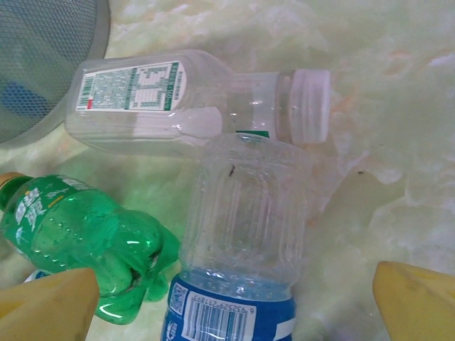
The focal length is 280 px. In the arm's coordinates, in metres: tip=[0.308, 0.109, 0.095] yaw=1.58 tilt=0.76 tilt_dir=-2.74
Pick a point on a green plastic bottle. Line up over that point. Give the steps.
Green plastic bottle: at (65, 225)
Spot straight below the gripper: (257, 271)
Offset right in the image ≈ -0.110 m
Offset up in the image ≈ 0.024 m
Image right, in the arm's axes = (cos(yaw), sin(yaw)) = (cos(1.58), sin(1.58)) = (-0.009, 1.000)
Image up, in the arm's axes = (-sin(yaw), cos(yaw)) = (-1.000, -0.009)
Move = offset right × image right + offset up × image up = -0.110 × (-0.009, 1.000) + 0.024 × (-1.000, -0.009) = (-0.023, -0.110) m
New position = tip + move = (0.308, 0.109) + (-0.023, -0.110) = (0.285, -0.001) m
Distance to move = √((-0.023)² + (-0.110)²) = 0.112 m
Lined up already (within 0.02 m)? 0.112 ≥ 0.02, so no
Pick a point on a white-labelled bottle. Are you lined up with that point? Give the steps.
White-labelled bottle: at (157, 104)
Spot straight below the gripper: (257, 271)
Offset right in the image ≈ -0.050 m
Offset up in the image ≈ 0.086 m
Image right, in the arm's axes = (cos(yaw), sin(yaw)) = (cos(1.58), sin(1.58)) = (-0.009, 1.000)
Image up, in the arm's axes = (-sin(yaw), cos(yaw)) = (-1.000, -0.009)
Move = offset right × image right + offset up × image up = -0.050 × (-0.009, 1.000) + 0.086 × (-1.000, -0.009) = (-0.086, -0.051) m
New position = tip + move = (0.308, 0.109) + (-0.086, -0.051) = (0.222, 0.058) m
Distance to move = √((-0.086)² + (-0.051)²) = 0.100 m
Lined up (within 0.02 m)? 0.100 ≥ 0.02, so no
